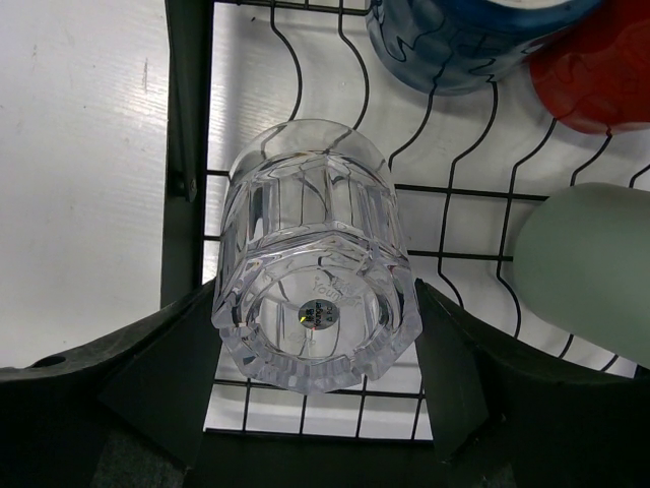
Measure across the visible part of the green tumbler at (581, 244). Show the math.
Actual size ≈ 7.9 cm
Endpoints: (581, 184), (581, 337)
Size in the image = 337 − 184 = 153 px
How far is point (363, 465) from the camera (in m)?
0.225
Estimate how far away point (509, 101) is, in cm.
22.9
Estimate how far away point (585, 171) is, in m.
0.234
